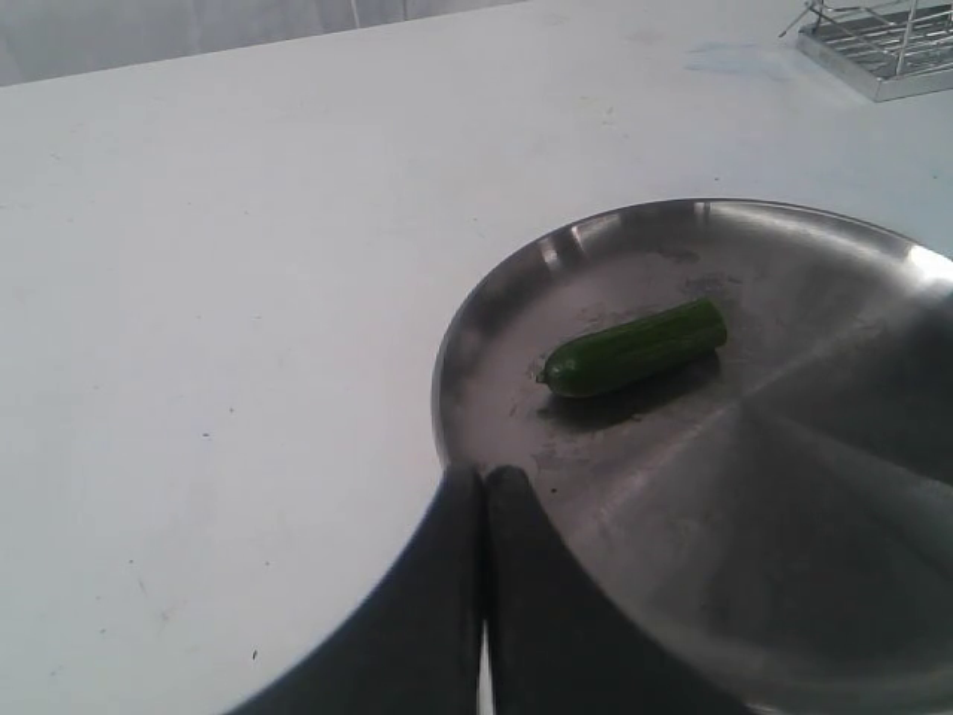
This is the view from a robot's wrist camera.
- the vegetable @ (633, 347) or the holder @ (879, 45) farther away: holder
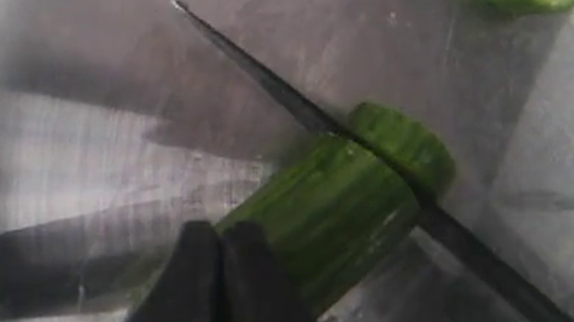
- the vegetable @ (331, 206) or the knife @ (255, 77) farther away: knife
